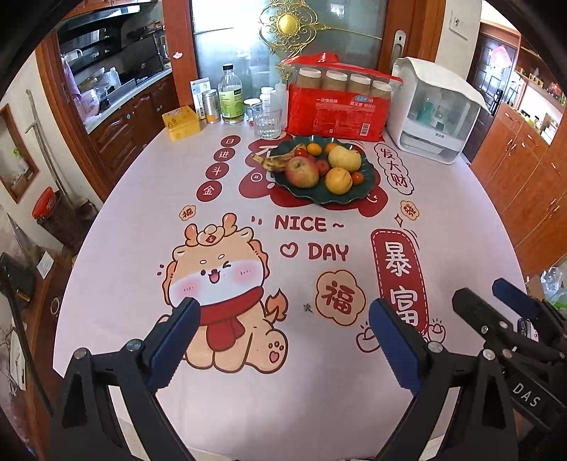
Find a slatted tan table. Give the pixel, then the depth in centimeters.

I can't tell, because I don't see any slatted tan table.

How do the spot at (x=354, y=317) and the yellow box compare, which is closer to the camera?

The spot at (x=354, y=317).

So how far away from us is the spot at (x=383, y=263) in this picture? Use centimeters.

Around 34.7 centimetres.

Point to an orange fruit, then give the depth in centimeters.

(x=338, y=181), 38.7 centimetres

Give the depth of the white dispenser relative to the camera. Use centimeters.

Around 42.0 centimetres.

